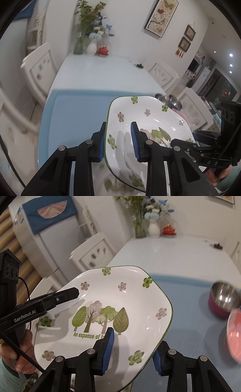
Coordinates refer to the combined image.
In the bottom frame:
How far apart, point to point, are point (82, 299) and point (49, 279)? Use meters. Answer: 0.369
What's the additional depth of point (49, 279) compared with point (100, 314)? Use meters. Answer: 0.264
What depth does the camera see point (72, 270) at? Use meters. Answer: 0.999
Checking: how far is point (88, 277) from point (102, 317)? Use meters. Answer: 0.078
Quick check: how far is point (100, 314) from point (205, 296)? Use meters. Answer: 0.340
